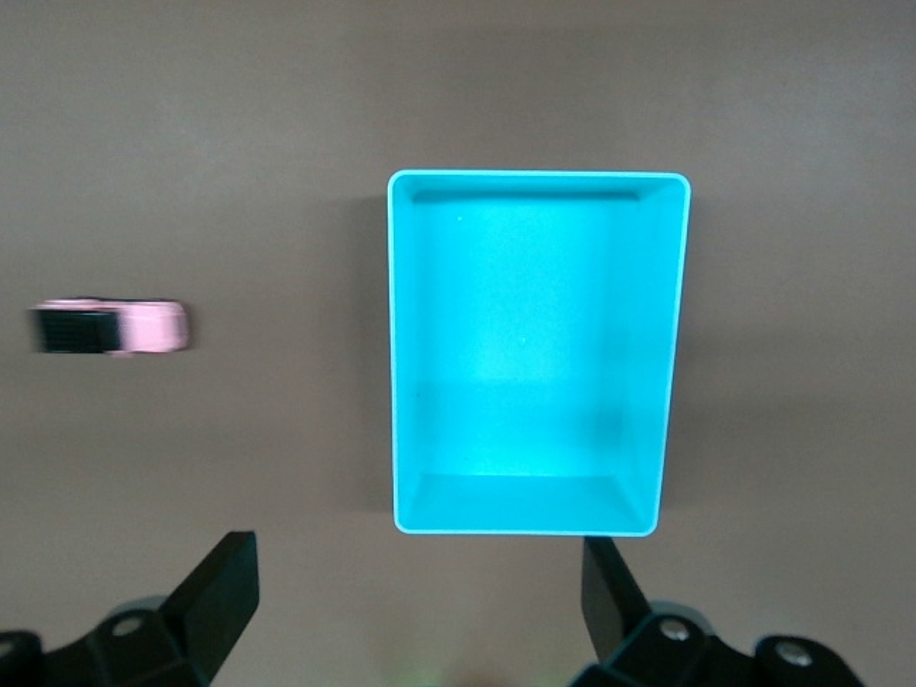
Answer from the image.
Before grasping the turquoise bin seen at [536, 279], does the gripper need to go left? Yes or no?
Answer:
no
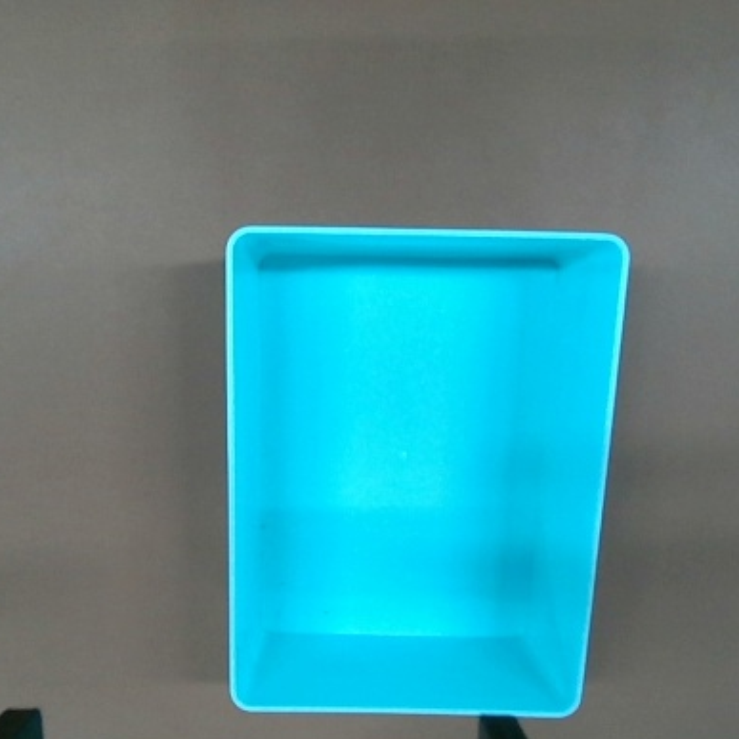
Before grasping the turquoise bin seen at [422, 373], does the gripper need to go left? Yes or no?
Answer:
no
